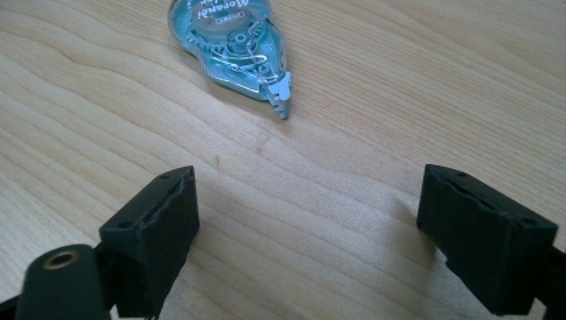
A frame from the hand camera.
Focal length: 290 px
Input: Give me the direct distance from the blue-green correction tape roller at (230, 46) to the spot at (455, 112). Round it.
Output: Approx. 11 cm.
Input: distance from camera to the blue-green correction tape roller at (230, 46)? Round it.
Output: Approx. 13 cm.
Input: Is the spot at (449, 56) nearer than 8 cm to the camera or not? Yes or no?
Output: No.
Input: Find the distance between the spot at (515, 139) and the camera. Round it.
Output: Approx. 12 cm.
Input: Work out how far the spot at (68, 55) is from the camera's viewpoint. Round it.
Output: Approx. 15 cm.
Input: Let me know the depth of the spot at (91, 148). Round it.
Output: Approx. 12 cm.
